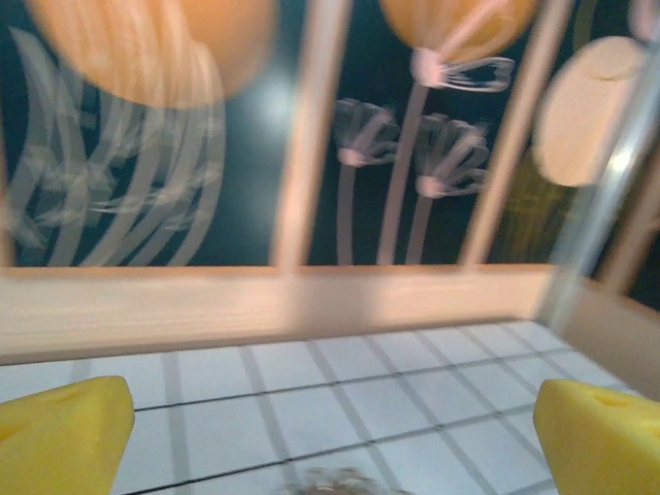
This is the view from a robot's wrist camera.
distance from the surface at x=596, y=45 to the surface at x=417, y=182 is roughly 37.5 cm
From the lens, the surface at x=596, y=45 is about 65.2 cm away.
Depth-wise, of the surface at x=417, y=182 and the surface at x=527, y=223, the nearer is the surface at x=417, y=182.
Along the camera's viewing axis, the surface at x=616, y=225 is 76.7 cm out.
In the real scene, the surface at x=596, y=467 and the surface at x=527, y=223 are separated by 76.1 cm, point to point.
